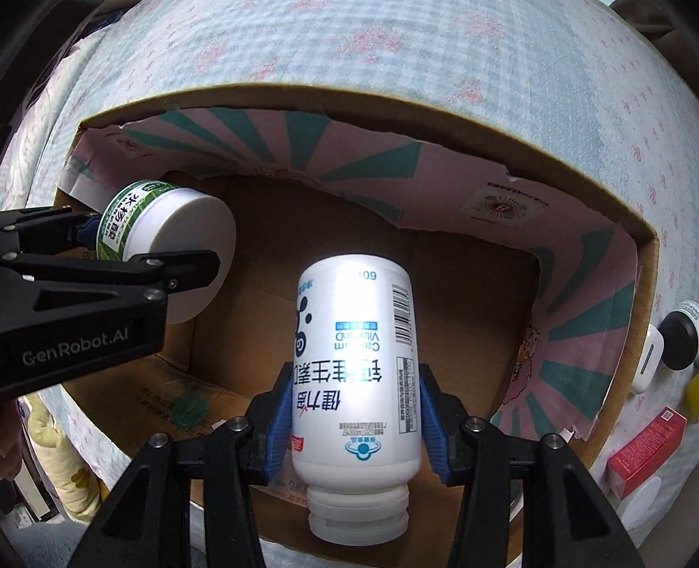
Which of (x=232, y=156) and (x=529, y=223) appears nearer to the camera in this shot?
(x=529, y=223)

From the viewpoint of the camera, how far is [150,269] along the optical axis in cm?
7.8

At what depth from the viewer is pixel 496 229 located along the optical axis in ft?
0.40

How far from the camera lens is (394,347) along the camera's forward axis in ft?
0.29

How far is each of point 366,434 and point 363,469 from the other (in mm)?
12

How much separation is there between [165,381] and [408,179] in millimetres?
189

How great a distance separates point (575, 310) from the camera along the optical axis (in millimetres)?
99

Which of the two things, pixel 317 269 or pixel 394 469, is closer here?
pixel 394 469

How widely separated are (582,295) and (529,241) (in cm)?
4.0

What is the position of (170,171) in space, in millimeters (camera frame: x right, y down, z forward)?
(-143, -93, 176)

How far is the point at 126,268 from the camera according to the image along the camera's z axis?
72mm

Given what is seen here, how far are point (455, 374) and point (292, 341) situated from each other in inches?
4.12

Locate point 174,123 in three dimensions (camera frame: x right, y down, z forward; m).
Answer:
(-0.084, -0.079, 0.097)

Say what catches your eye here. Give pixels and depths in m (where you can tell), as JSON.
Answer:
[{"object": "white lid", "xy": [643, 498]}, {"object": "white case", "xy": [648, 363]}, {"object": "black-capped jar", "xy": [682, 340]}, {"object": "white calcium bottle", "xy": [356, 376], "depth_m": 0.083}, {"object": "red box", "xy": [648, 449]}]

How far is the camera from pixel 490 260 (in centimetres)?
15.0

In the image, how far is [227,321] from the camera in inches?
7.06

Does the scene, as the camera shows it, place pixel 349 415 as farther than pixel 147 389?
No

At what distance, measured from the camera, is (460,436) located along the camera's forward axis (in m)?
0.07
